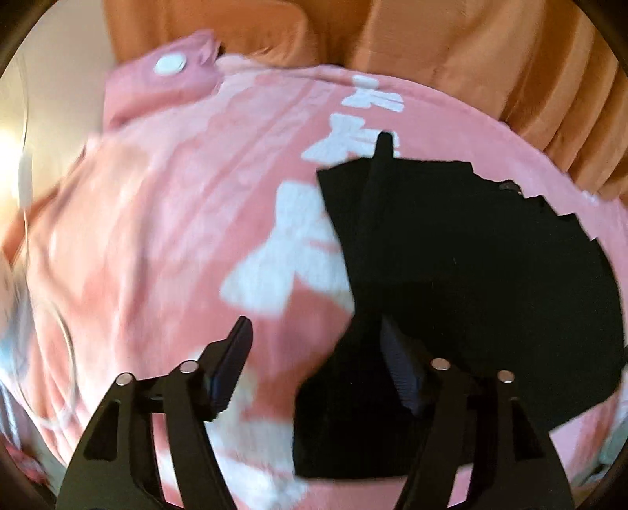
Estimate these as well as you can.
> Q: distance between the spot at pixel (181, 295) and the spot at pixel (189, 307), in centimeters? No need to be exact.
~1 centimeter
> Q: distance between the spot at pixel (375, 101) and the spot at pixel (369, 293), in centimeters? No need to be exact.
~32 centimeters
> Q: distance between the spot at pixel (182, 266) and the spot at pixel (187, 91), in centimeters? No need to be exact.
~31 centimeters
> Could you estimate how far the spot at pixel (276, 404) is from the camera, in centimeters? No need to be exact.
The depth is 12 centimeters.
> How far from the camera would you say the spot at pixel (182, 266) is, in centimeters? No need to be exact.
I'd say 16 centimeters.
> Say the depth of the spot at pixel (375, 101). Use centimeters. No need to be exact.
About 32 centimeters.
